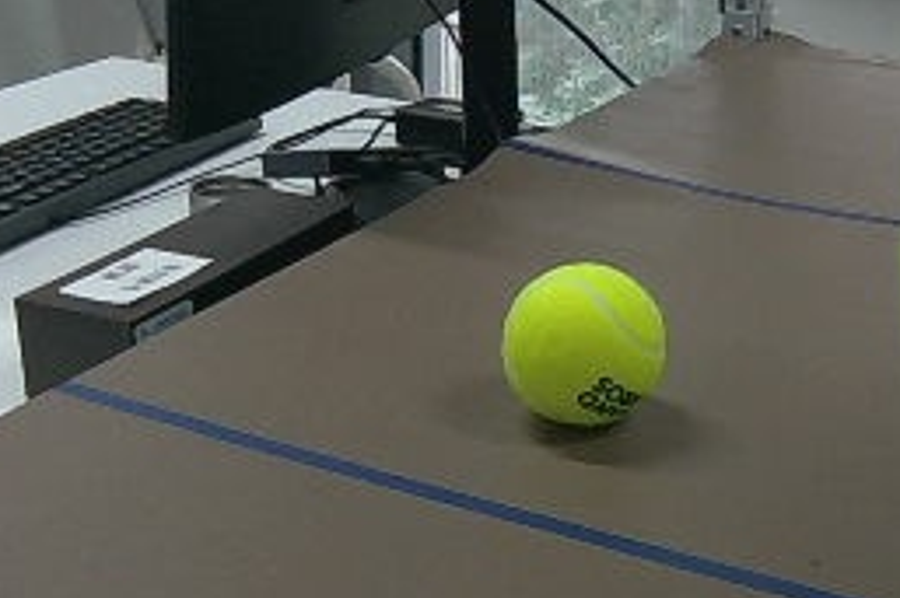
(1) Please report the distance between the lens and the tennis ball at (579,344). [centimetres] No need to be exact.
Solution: Its depth is about 66 cm.
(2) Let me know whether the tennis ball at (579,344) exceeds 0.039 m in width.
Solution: yep
